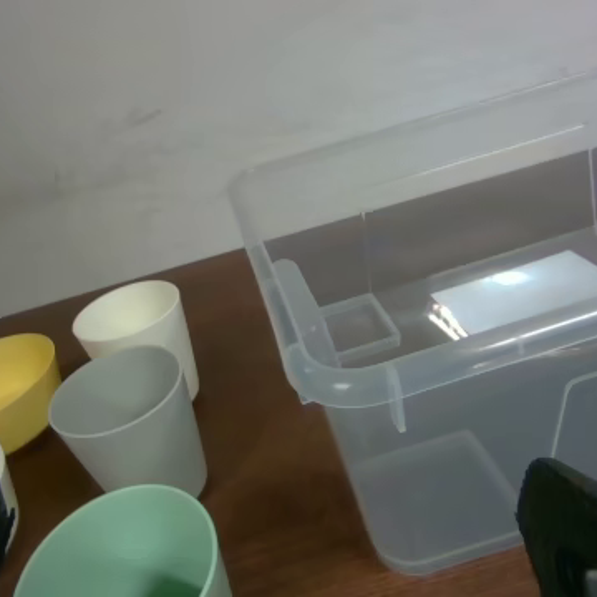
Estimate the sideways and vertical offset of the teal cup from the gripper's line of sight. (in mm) Correction is 59 mm to the left and 127 mm down.
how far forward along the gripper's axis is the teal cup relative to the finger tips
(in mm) Something like 91 mm.
